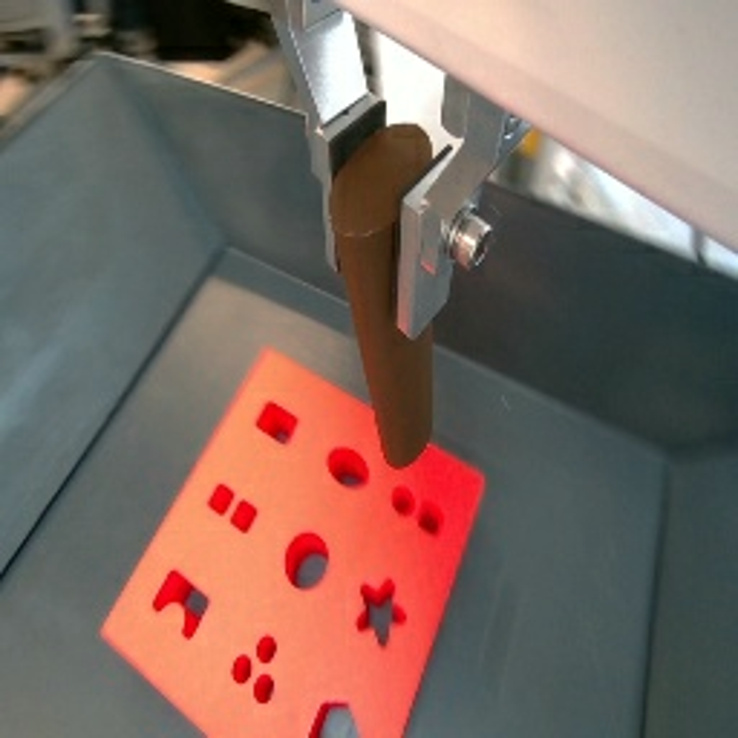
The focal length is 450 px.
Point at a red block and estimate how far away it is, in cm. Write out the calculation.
Position in the image: (295, 575)
Endpoints: (173, 503), (427, 651)
Apparent size = sqrt((427 - 173)^2 + (651 - 503)^2) = 294 px
Real size: about 22.9 cm
Distance from the camera = focal length * real size / apparent size = 450 * 22.9 / 294 = 35.1 cm
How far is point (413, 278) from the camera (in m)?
0.128
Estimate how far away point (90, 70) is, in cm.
49.7
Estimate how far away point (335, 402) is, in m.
0.421
